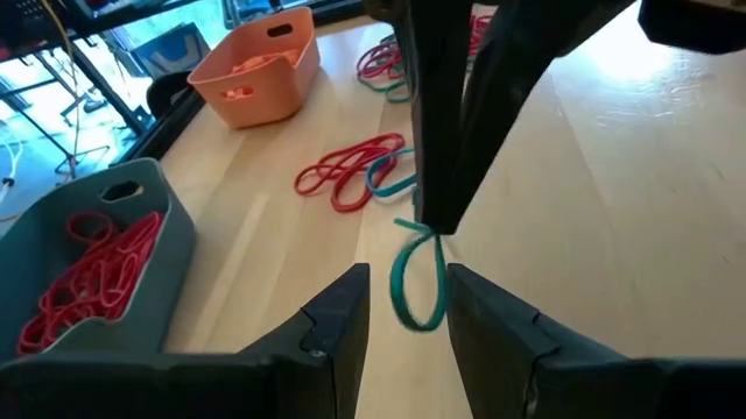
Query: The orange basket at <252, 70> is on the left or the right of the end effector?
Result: left
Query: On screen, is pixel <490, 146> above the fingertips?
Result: yes
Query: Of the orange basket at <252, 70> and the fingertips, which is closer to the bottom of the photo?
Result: the fingertips
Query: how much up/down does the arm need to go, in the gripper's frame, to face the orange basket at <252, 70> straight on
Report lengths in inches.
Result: up 2.4 inches
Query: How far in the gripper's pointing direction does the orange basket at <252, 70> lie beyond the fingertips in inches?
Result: 10.2 inches
